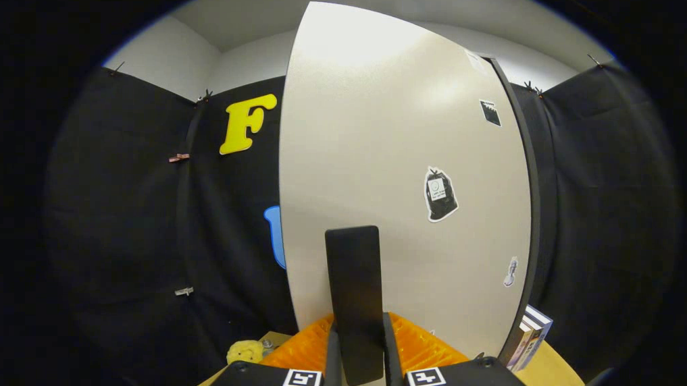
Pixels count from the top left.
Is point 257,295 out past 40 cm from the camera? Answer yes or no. Yes.
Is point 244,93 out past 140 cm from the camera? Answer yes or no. No.
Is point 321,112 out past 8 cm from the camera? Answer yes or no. Yes.
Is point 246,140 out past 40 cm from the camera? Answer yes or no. Yes.
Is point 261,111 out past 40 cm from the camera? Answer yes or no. Yes.
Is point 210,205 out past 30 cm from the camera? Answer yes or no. Yes.
